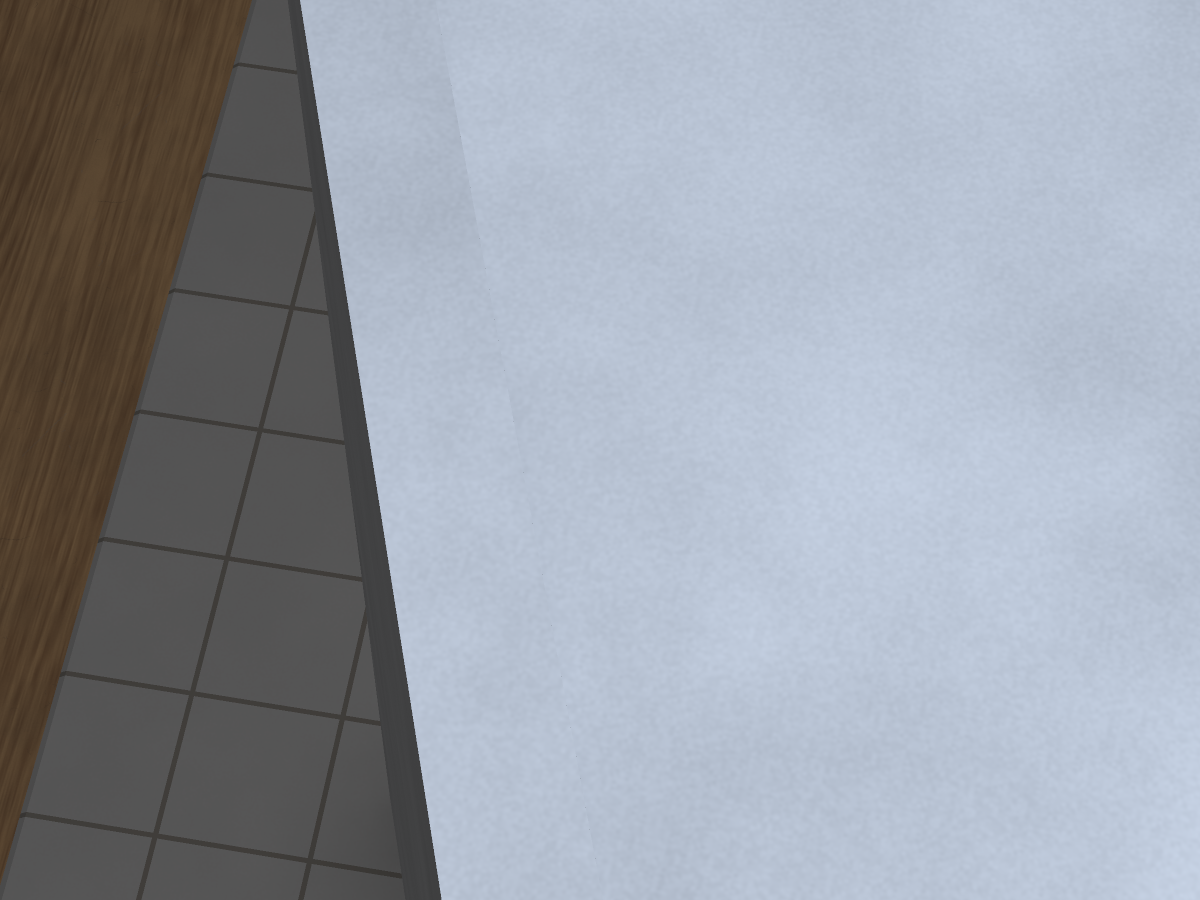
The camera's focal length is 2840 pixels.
**Looking at this photo, would you say the surface at (74, 871) is nearer to the camera than the surface at (407, 584)?**
No

**Looking at this photo, would you say the surface at (1002, 546) is nearer to the camera than the surface at (18, 812)?**
Yes

**please estimate depth for the surface at (697, 110)
Use m. Roughly is fine. Just the number.**
0.34

